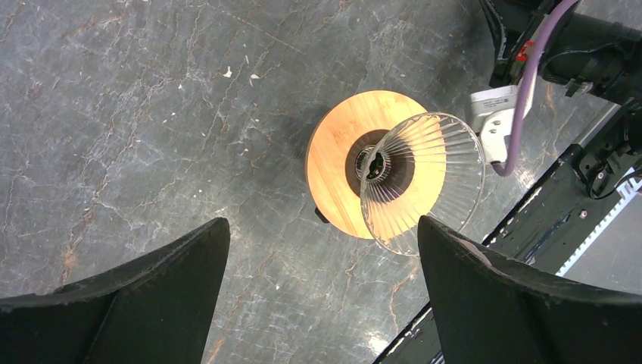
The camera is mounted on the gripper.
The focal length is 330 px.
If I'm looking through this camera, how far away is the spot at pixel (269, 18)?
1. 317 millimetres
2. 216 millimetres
1.
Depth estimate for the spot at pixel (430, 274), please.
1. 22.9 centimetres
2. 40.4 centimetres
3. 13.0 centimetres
3.
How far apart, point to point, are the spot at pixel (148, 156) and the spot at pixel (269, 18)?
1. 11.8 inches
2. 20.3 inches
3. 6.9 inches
3.
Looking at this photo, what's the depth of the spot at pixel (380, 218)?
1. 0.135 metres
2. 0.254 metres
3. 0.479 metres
2.
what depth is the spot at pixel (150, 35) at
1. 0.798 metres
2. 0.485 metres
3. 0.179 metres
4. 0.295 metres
4.
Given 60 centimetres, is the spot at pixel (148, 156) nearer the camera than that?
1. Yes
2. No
1.
